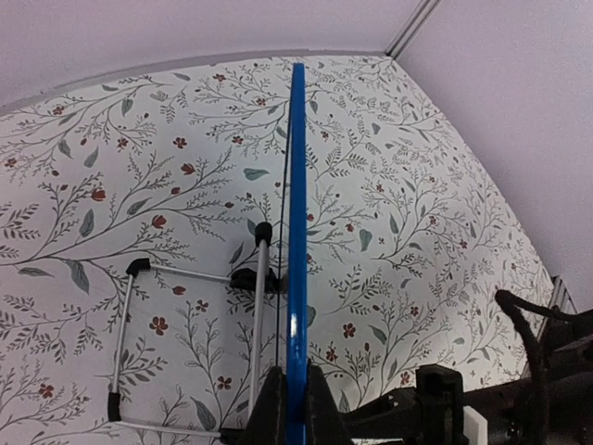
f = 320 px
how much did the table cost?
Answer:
Can't tell from a photo.
What's the range from the camera to the spot at pixel column 245, row 249 in millimeters? Number only.
Answer:
327
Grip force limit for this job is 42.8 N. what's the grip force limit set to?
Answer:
The grip force limit is 42.8 N.
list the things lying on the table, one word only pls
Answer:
Frame
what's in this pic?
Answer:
A long blue bar sticks out over a table with a floral print, with a thin metal rod frame with black joints on it and black robot parts at the lower right.
Which is the more faraway one, the spot at pixel column 270, row 385 or the point near column 296, row 213?
Answer:
point near column 296, row 213
